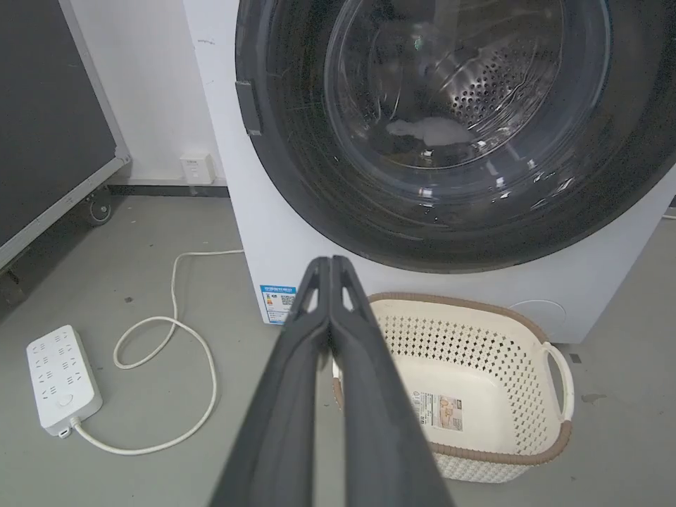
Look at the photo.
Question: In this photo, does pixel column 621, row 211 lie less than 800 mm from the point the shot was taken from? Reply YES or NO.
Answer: YES

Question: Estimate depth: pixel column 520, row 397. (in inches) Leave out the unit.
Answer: 21.5

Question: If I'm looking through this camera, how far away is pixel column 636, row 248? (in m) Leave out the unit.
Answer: 0.488

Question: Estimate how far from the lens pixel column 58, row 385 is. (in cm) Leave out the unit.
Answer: 63.3

